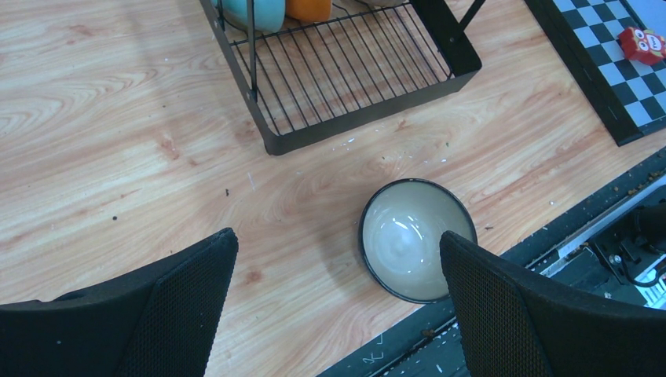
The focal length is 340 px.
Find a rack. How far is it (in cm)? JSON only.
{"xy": [334, 74], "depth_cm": 44.9}
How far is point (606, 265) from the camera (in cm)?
44.1
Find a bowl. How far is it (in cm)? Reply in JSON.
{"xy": [415, 210], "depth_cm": 37.5}
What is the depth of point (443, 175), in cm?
43.7
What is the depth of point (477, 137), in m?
0.467
